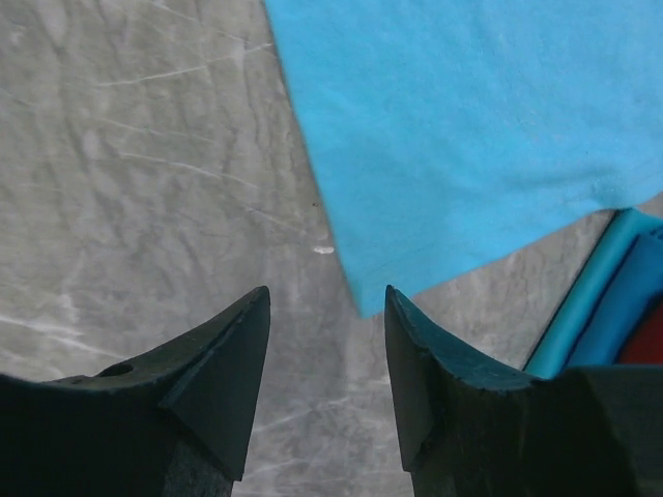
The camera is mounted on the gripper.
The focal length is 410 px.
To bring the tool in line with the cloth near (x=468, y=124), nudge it right.
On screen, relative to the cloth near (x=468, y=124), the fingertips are lower.
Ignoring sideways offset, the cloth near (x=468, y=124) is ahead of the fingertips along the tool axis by 0.064 m.
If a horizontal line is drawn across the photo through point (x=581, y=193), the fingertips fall below it.
